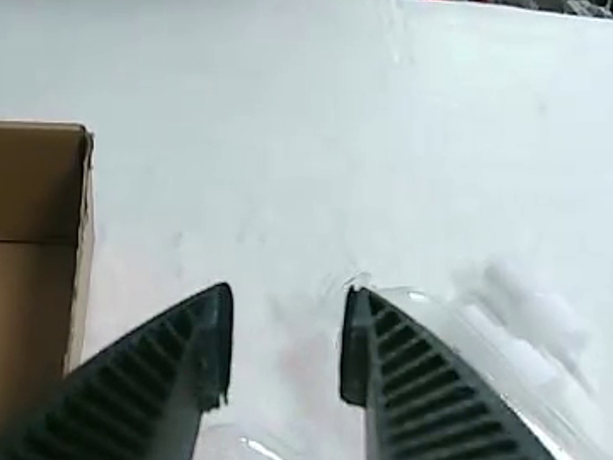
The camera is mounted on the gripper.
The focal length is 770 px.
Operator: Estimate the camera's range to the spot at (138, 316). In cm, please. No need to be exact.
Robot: 26 centimeters.
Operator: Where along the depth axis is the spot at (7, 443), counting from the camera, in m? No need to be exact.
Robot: 0.09 meters.
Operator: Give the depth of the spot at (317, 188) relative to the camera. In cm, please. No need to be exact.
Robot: 32 centimeters.
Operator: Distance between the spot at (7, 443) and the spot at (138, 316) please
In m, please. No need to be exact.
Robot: 0.17 meters.
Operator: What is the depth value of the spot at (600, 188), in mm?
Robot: 338 millimeters.
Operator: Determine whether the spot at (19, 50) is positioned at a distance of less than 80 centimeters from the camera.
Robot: Yes.
